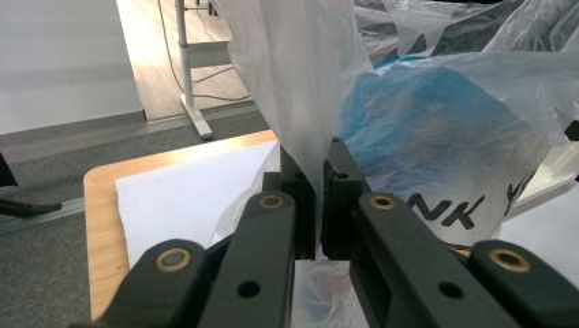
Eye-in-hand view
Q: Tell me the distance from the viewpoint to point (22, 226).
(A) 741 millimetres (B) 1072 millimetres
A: B
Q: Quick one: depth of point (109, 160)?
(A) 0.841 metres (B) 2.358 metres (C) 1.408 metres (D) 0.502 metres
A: C
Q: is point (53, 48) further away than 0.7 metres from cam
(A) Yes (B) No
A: A
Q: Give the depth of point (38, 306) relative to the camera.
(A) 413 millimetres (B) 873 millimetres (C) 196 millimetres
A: B
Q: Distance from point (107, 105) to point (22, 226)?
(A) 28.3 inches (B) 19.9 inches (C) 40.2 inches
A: A
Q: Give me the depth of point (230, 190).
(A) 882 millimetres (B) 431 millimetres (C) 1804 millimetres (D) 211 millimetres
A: B
